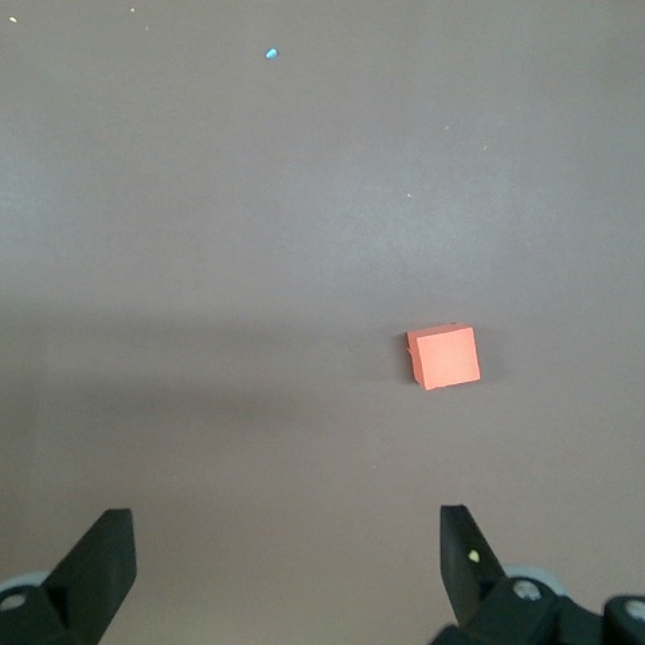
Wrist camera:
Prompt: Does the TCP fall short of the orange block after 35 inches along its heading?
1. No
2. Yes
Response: 1.

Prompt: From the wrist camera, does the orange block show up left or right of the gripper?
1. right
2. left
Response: 1.

